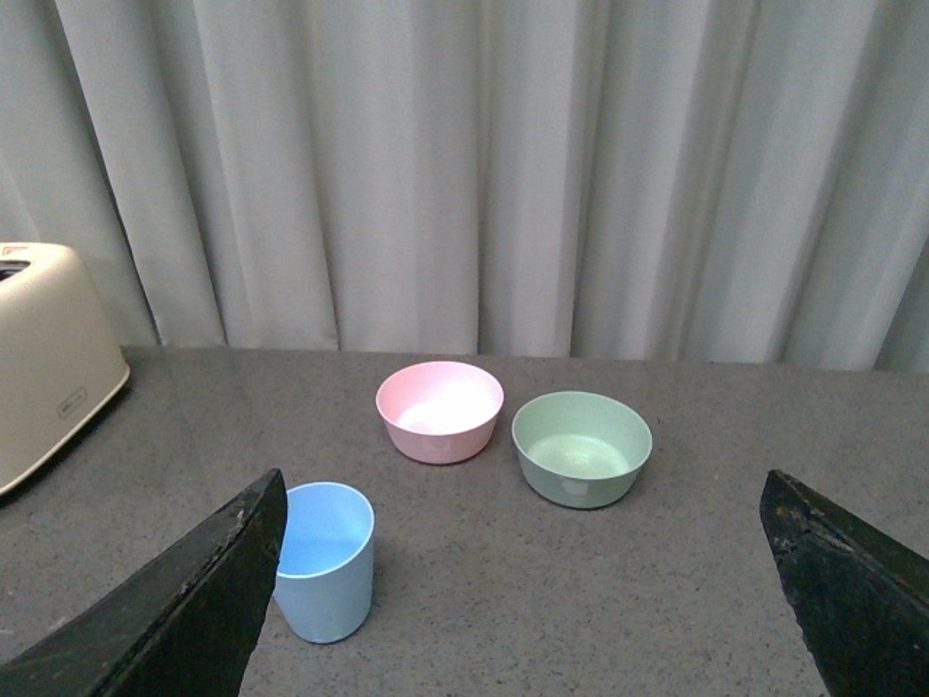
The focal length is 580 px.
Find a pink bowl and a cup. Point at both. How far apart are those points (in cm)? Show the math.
Pink bowl: pixel (440, 405), depth ≈ 60.2 cm
Cup: pixel (327, 551), depth ≈ 41.6 cm
Offset across the image ≈ 11.6 cm
Depth offset = 60.2 - 41.6 = 18.6 cm
Straight-line distance = √(offset across the image² + depth offset²) = √(11.6² + 18.6²) = 21.9 cm
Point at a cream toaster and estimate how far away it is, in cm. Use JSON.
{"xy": [63, 366], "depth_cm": 54.0}
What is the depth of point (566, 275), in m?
0.65
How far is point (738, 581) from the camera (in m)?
0.42
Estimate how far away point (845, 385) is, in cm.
64.7
